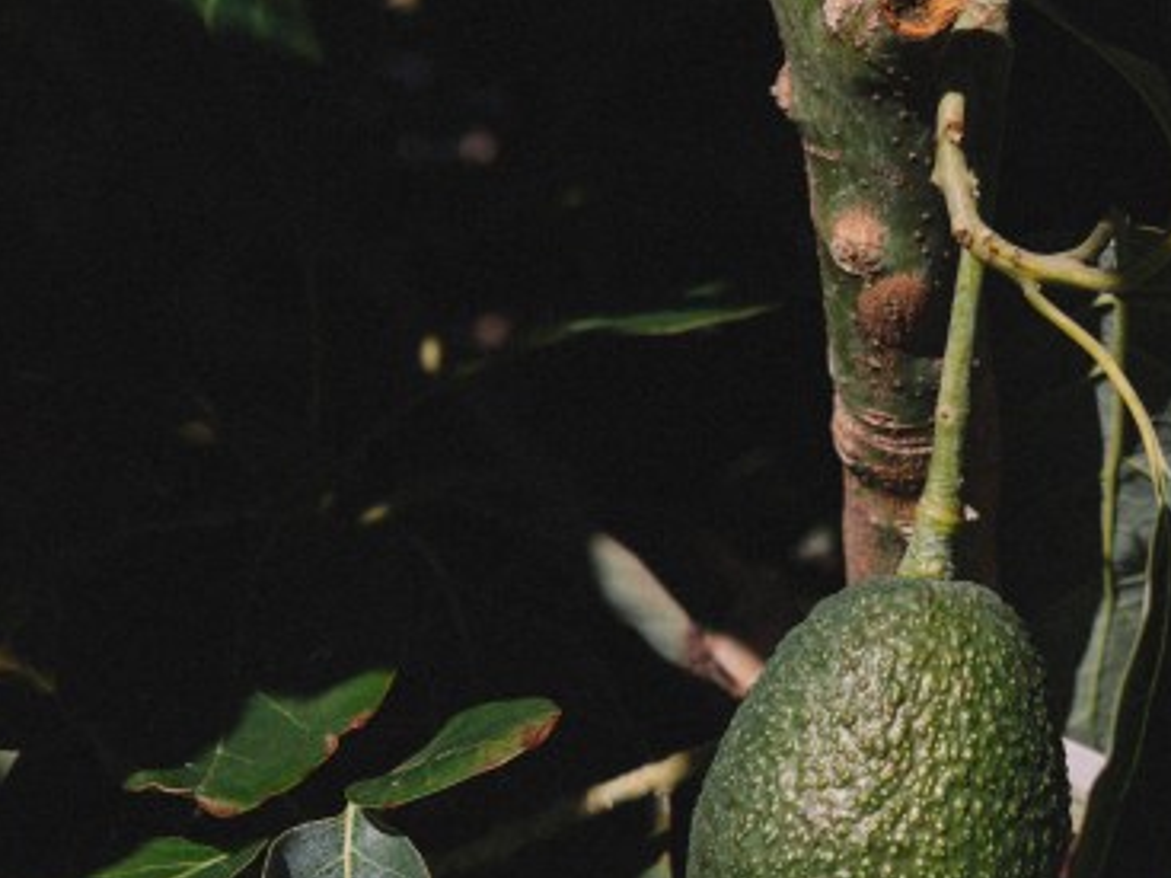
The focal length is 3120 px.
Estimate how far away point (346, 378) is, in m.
0.815
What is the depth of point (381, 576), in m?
0.743
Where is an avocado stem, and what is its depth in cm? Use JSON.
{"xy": [952, 435], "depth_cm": 62.4}
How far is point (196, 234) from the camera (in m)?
0.786
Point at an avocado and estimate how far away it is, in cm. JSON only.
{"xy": [879, 834], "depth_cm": 61.0}
